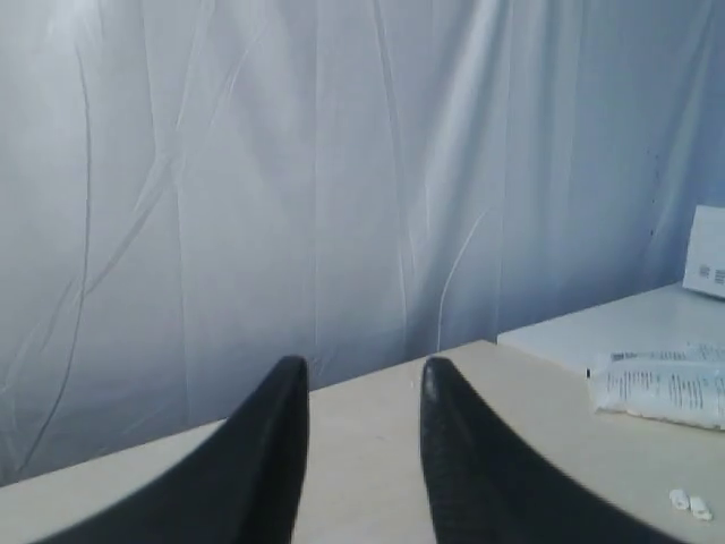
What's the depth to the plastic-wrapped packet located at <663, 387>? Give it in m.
0.840 metres
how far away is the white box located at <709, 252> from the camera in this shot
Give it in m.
1.352 metres
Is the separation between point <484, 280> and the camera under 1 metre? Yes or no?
no
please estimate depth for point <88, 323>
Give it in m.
0.816 metres
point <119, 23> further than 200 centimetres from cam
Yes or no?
no
